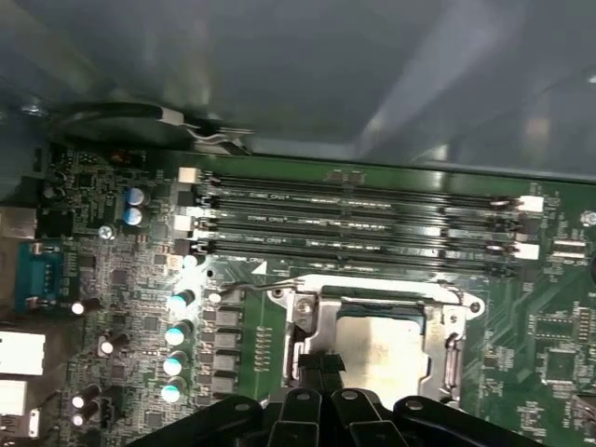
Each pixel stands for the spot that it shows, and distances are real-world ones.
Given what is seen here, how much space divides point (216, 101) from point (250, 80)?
2.4 cm

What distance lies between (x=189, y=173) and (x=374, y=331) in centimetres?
10.8

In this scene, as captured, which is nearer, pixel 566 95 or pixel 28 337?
pixel 566 95

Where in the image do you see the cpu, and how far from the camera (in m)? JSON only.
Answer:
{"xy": [377, 350], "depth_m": 0.169}

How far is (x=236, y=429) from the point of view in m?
0.101

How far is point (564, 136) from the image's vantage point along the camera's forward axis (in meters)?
0.111

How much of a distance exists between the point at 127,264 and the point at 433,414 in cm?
14.4

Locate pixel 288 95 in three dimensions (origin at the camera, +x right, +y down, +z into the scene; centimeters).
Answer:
(-0.3, -3.7, 10.4)

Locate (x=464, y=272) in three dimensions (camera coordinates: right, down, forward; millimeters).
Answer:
(79, 21, 175)

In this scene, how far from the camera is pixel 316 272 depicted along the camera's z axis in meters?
0.175

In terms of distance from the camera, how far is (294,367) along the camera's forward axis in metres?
0.169

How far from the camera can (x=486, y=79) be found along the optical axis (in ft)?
0.258

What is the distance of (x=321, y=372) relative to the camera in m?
0.146

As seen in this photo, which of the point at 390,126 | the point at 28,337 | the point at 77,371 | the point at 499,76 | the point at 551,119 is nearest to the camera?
the point at 499,76

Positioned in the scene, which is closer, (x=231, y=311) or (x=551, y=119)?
(x=551, y=119)

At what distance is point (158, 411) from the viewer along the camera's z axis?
0.176 meters

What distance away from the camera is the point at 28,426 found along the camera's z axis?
16.0cm

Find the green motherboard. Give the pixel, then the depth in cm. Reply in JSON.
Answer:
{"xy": [242, 316], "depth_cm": 17.5}

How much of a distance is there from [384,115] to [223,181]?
0.086 m
